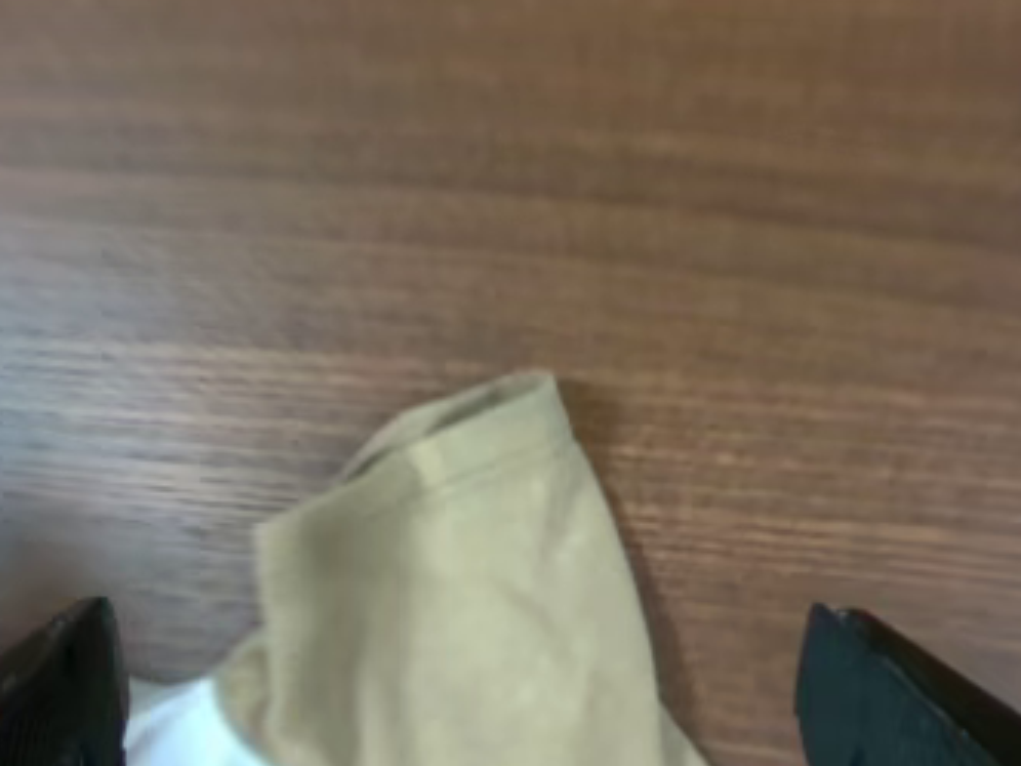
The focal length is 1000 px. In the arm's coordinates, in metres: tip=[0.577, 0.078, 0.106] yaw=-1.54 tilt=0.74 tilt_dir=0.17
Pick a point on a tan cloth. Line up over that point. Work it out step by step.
Tan cloth: pixel (438, 684)
Spot straight below the gripper: (554, 623)
Gap right in the image ~ -0.023 m
Gap up in the image ~ -0.012 m
Image right, in the arm's axes = (cos(yaw), sin(yaw)) = (cos(-1.54), sin(-1.54)) = (0.031, -1.000)
Image up, in the arm's axes = (-sin(yaw), cos(yaw)) = (1.000, 0.031)
Move = gap right * image right + gap up * image up = -0.023 * (0.031, -1.000) + (-0.012) * (1.000, 0.031) = (-0.013, 0.023) m
New position = tip + move = (0.577, 0.078) + (-0.013, 0.023) = (0.564, 0.101) m
Length of the move = sqrt((-0.013)**2 + 0.023**2) = 0.026 m
Lined up to begin with (within 0.02 m)? 0.026 >= 0.02, so no
